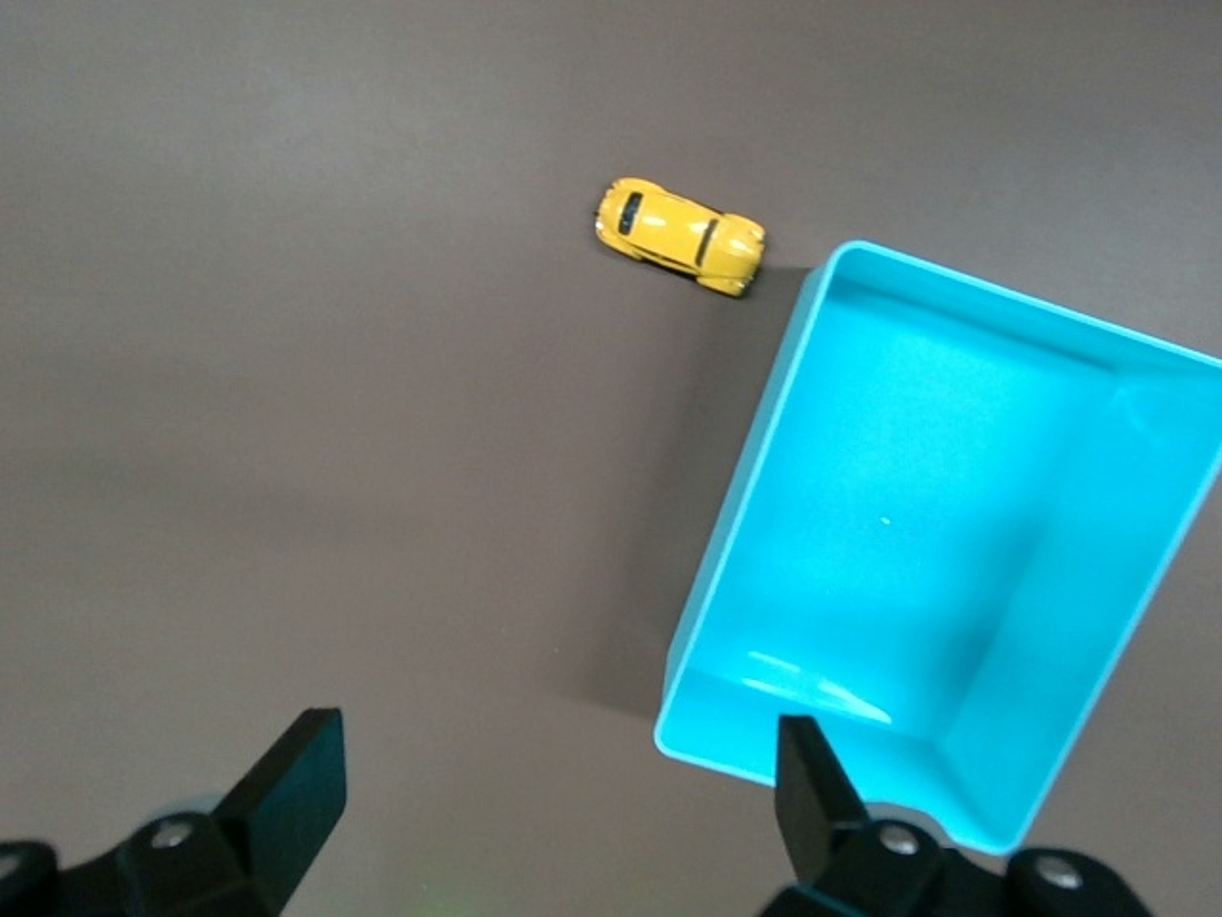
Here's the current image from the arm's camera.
70 mm of clearance, enough for the yellow beetle car? Format: JSON
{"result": true}
From this vantage point, how far off is the yellow beetle car? (in mm) Format: JSON
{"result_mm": 452}
how long is the yellow beetle car
(in mm) Format: JSON
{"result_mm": 107}
